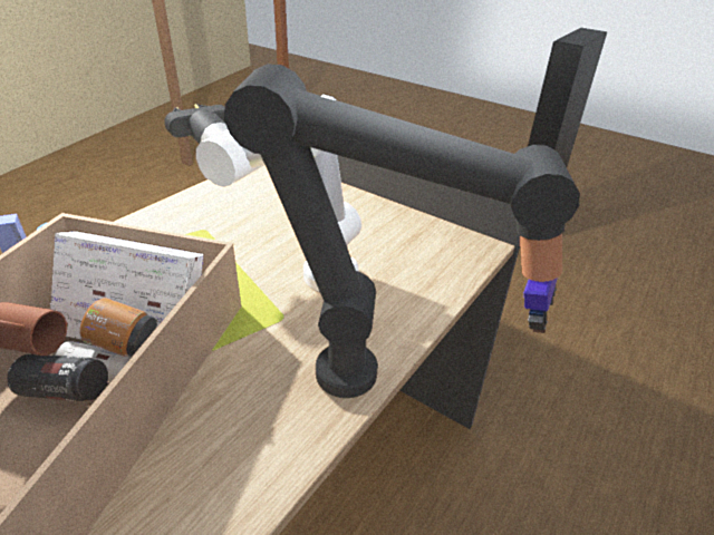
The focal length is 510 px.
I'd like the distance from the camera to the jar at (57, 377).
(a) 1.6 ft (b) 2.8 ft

(b) 2.8 ft

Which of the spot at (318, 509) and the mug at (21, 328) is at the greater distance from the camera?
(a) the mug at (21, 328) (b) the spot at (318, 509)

(b) the spot at (318, 509)

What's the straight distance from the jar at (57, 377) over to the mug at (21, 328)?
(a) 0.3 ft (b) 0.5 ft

(a) 0.3 ft

